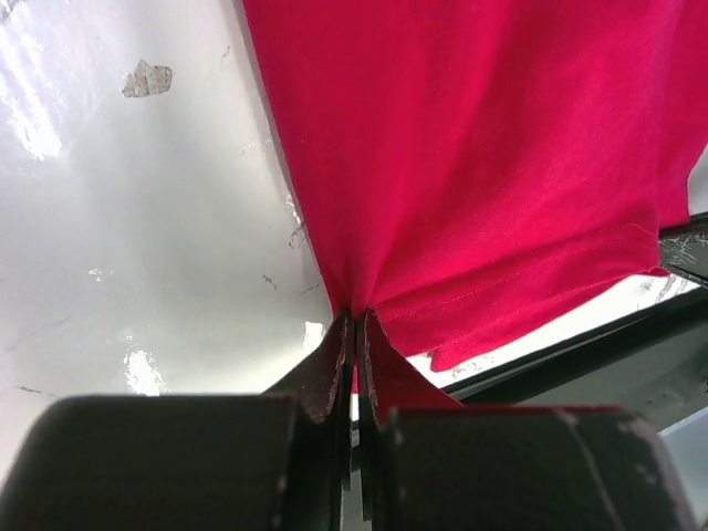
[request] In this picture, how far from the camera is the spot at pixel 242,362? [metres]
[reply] 0.144 metres
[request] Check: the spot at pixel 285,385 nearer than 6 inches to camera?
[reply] yes
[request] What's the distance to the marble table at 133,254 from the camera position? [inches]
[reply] 4.4 inches
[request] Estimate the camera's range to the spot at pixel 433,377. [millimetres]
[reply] 191 millimetres
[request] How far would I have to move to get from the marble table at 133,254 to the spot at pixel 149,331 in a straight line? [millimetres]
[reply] 25 millimetres
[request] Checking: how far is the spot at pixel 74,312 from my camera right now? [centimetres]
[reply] 11.3 centimetres
